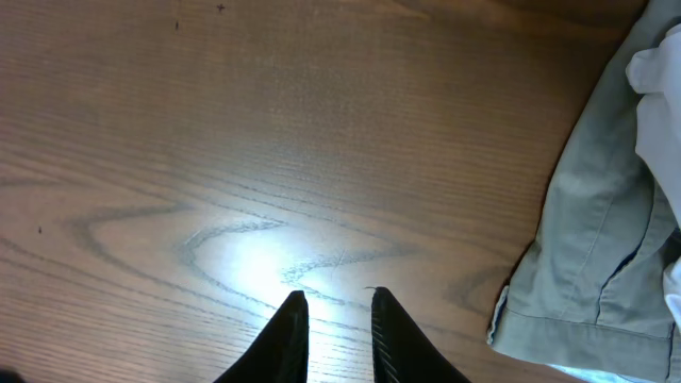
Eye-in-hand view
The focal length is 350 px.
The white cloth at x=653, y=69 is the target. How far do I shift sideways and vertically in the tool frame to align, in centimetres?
22.2 to the right, 4.8 up
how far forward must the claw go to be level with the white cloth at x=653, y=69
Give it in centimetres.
18.5
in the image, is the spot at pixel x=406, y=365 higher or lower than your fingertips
lower
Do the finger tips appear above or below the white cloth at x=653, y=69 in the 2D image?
below
